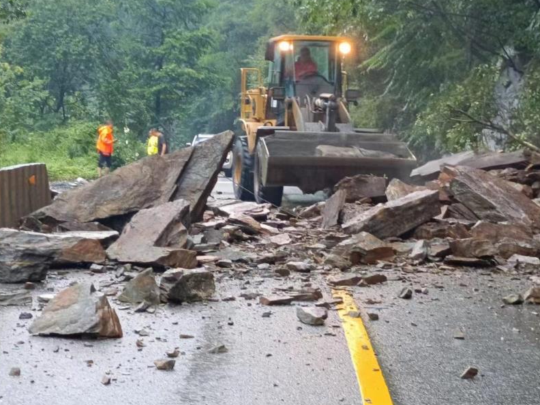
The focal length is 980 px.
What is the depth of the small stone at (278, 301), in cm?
819.5
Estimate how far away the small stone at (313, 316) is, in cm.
744.5
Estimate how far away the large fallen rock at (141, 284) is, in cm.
813.3
